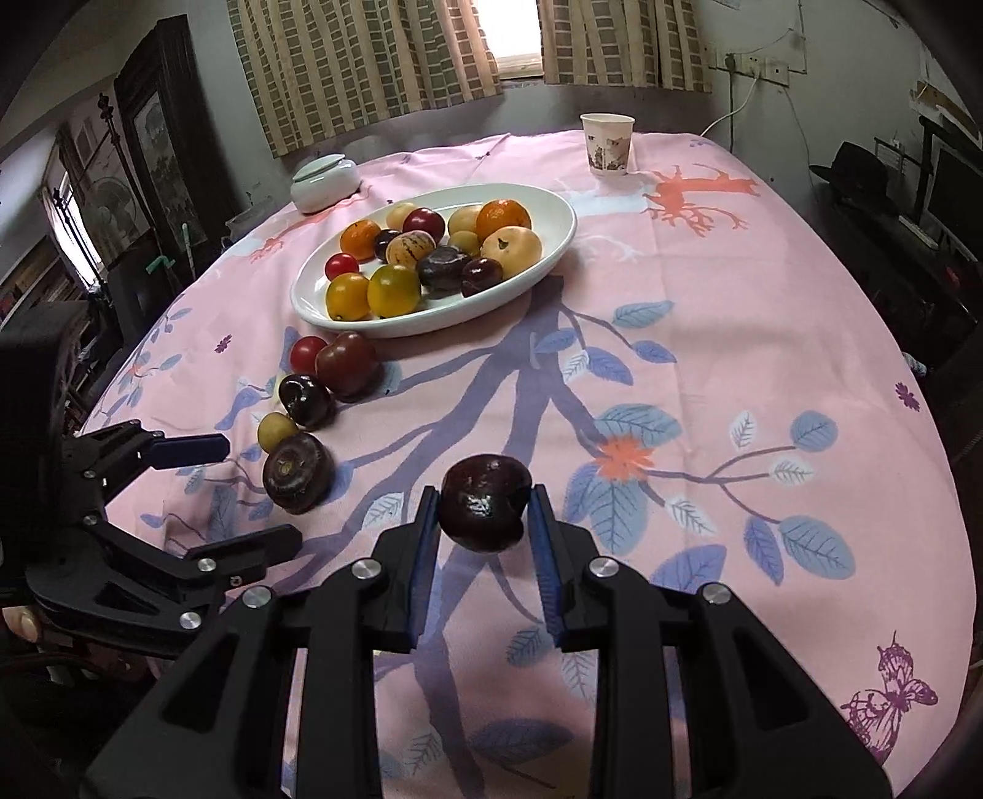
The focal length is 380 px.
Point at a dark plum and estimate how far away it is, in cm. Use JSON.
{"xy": [486, 503], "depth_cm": 11.3}
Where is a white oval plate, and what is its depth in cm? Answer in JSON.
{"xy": [553, 258], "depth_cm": 23.6}
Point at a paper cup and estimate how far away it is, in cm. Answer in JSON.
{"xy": [606, 144], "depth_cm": 38.5}
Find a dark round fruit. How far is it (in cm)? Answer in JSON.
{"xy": [297, 470], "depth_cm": 17.9}
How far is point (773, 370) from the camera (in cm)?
17.1
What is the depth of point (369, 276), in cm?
32.8
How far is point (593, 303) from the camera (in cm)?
24.3
